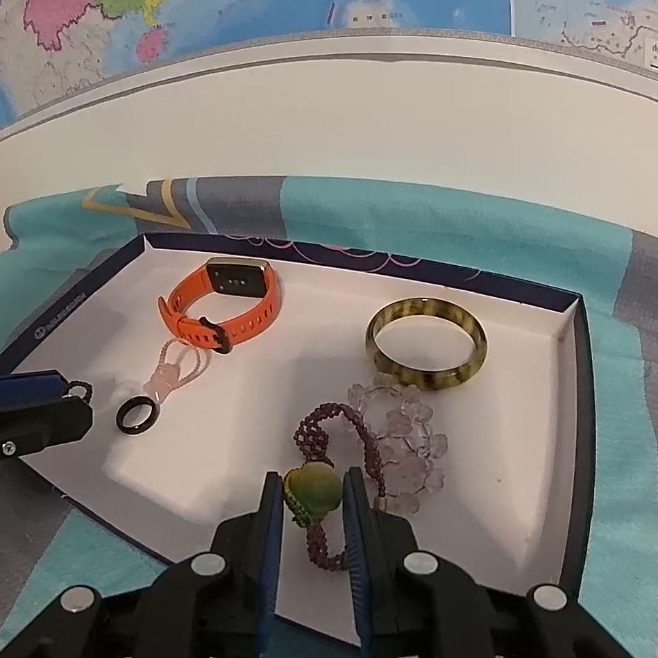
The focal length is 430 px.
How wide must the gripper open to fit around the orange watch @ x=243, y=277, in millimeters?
67 mm
